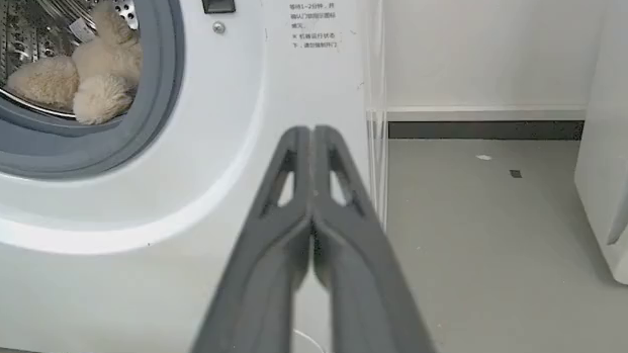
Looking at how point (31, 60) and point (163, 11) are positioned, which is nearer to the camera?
point (163, 11)

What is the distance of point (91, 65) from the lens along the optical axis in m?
0.555

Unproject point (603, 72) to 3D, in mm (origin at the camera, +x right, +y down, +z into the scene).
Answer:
(385, -139, 653)

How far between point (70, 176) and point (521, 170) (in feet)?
2.388

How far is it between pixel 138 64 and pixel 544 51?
66.3 centimetres

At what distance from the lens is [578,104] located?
885 mm

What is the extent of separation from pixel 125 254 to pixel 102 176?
3.26 inches

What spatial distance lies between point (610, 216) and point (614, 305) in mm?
114

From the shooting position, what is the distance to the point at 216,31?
1.135ft

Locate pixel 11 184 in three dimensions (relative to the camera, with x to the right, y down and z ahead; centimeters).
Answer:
(-30.3, 0.8, 49.3)

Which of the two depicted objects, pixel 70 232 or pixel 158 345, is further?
pixel 158 345

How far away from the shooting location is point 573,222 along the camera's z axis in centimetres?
78.2

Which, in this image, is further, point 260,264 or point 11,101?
point 11,101

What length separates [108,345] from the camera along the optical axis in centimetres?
62.4

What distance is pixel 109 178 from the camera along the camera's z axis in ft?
1.520

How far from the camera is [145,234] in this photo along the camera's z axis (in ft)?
1.588

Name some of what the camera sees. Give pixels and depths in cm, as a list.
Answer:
- plush toy (87,77): 55.3 cm

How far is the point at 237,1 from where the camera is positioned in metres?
0.330
